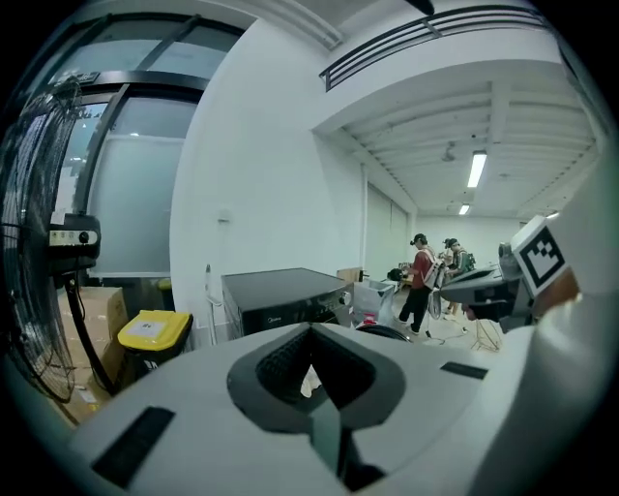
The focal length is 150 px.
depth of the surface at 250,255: 1.1m
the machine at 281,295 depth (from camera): 0.6m
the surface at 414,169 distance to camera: 2.4m
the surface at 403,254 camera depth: 4.6m
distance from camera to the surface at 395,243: 3.8m
